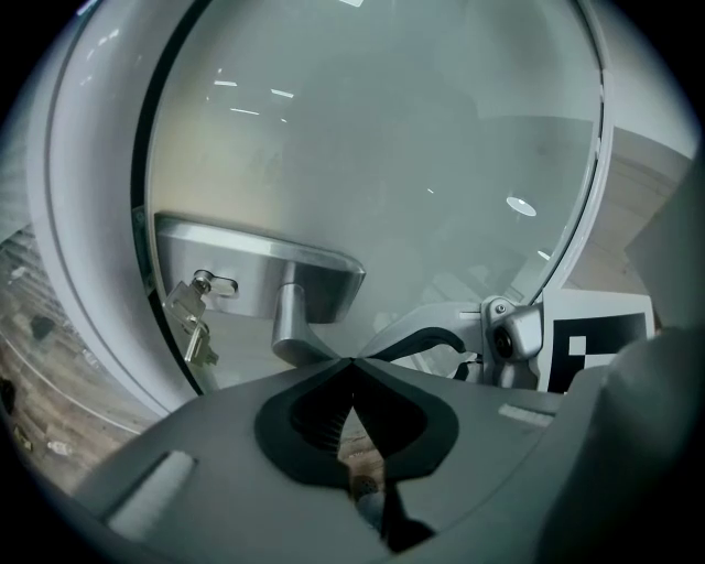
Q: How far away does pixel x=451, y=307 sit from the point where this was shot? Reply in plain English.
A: About 11.3 centimeters from the camera.
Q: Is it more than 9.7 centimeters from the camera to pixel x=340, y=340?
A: yes
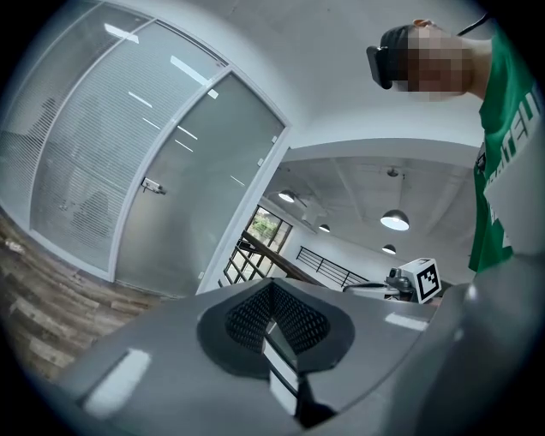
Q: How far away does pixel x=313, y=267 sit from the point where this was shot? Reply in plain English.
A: About 651.2 centimeters from the camera.
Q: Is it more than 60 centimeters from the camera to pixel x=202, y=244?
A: yes
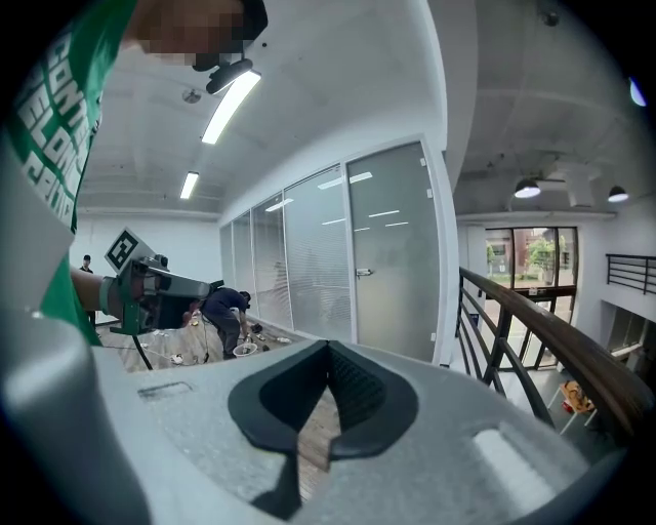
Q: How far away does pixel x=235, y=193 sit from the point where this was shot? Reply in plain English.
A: About 346.2 centimeters from the camera.
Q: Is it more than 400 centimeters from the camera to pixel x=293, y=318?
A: no
